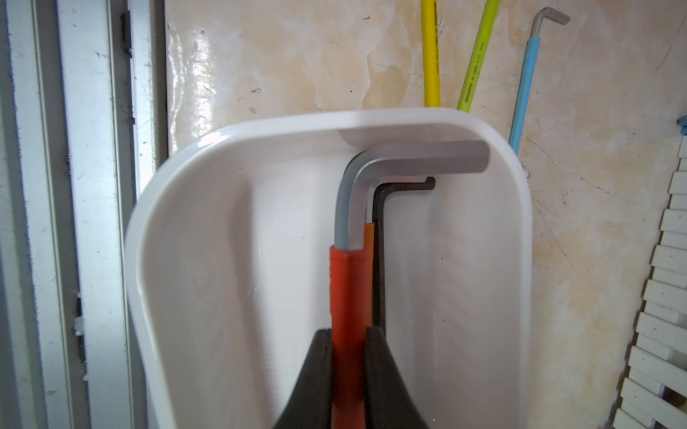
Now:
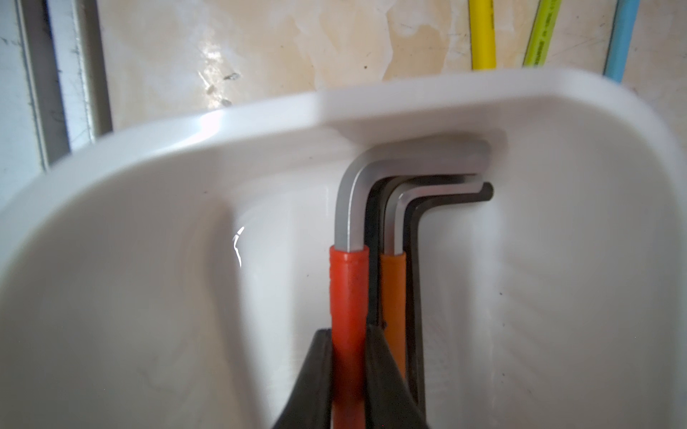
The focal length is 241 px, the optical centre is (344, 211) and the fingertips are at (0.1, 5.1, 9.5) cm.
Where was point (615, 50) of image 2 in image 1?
[521, 93]
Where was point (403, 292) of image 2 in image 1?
[371, 250]
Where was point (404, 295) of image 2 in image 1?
[372, 253]
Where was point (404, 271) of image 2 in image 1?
[372, 236]
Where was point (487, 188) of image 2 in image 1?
[430, 180]
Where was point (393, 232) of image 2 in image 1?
[366, 207]
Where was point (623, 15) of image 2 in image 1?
[526, 70]
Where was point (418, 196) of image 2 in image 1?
[384, 182]
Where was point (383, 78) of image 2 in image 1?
[363, 100]
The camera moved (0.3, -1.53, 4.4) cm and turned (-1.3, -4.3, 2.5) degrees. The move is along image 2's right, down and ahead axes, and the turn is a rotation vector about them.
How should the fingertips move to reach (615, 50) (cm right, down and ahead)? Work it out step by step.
In image 1: (521, 93)
Lens distortion: small
Without the rotation = (521, 93) rotated by (1.3, 4.3, -2.5) degrees = (547, 70)
Shift in x = 547 - 615 = -68 px
Pixels from centre = 547 - 344 = 203 px
Depth = (focal length * move right - pixels from centre * move ahead) / shift = (241 * 0.3 - 203 * 4.4) / (-68) = (72.3 - 893.2) / (-68) = -820.9 / (-68) = 12.1 cm
Right of the camera: about 13.7 cm
Down from the camera: about -7.6 cm
From the fingertips = (right, down, depth) - fingertips = (13.7, -7.6, 12.1) - (0.1, 5.1, 9.5) = (13.6, -12.7, 2.6) cm
If I closed now, would that point be between the fingertips? no
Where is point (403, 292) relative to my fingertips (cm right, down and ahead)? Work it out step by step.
In image 1: (371, 250)
Lens distortion: small
Without the rotation = (371, 250) rotated by (1.3, 4.3, -2.5) degrees = (391, 243)
Shift in y = 243 - 292 = -49 px
Pixels from centre = 243 - 211 = 32 px
Depth = (focal length * move down - pixels from centre * move ahead) / shift = (241 * (-1.53) - 32 * 4.4) / (-49) = (-368.73 - 140.8) / (-49) = -509.53 / (-49) = 10.4 cm
Right of the camera: about 2.5 cm
Down from the camera: about 3.2 cm
From the fingertips = (right, down, depth) - fingertips = (2.5, 3.2, 10.4) - (0.1, 5.1, 9.5) = (2.4, -1.9, 0.9) cm
If I closed now, would that point be between the fingertips? no
